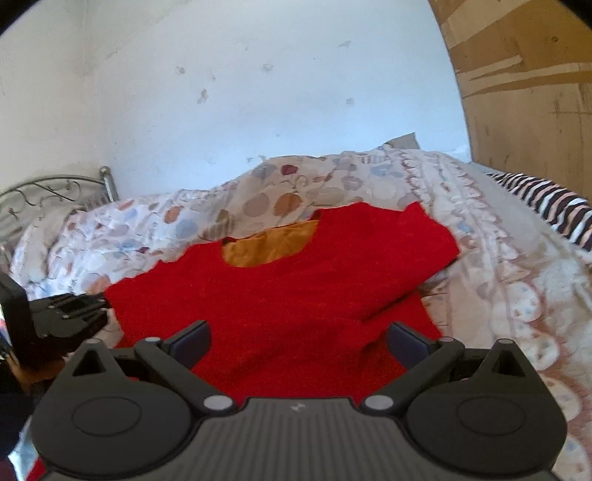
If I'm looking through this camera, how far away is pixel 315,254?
Around 34.3 centimeters
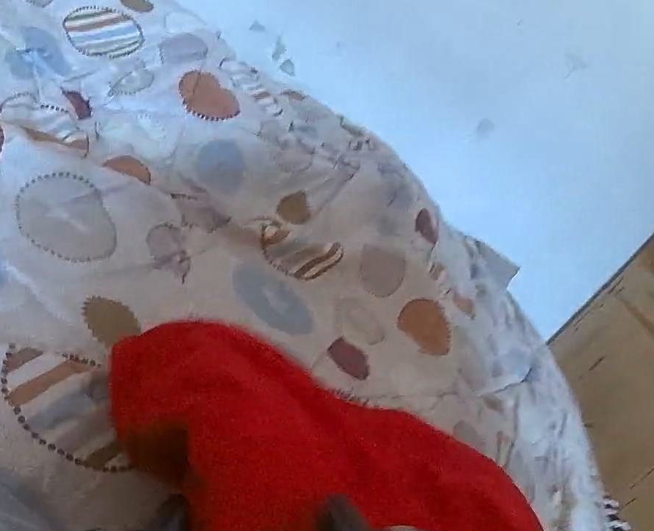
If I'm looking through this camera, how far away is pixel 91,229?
Around 31.4 centimeters
